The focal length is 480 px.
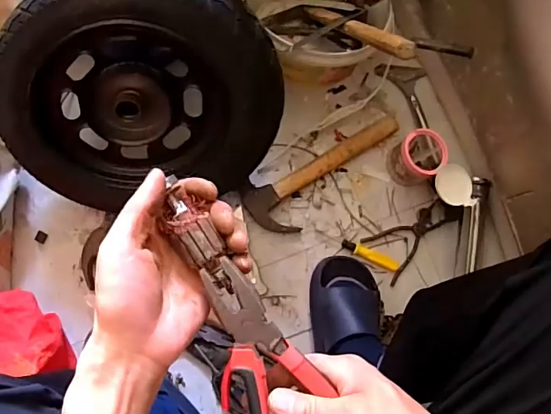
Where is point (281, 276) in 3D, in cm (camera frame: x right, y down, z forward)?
(1.0, 11.1, 76.3)

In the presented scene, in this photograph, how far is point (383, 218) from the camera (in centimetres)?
79.6

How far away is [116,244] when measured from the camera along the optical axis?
0.956ft

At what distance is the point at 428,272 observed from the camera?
30.95 inches

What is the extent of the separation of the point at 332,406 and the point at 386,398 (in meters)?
0.04

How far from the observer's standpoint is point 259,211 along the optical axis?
0.76 meters

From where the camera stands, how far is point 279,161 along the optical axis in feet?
2.61

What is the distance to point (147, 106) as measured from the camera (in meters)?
0.61

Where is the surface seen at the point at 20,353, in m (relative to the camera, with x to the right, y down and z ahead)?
(-0.369, 0.203, 0.595)

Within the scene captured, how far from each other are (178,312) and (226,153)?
1.238 ft

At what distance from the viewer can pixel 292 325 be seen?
752 mm

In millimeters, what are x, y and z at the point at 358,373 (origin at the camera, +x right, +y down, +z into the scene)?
(58, 109, 305)

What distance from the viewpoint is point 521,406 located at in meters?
0.34

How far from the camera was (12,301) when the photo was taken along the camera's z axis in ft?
2.18
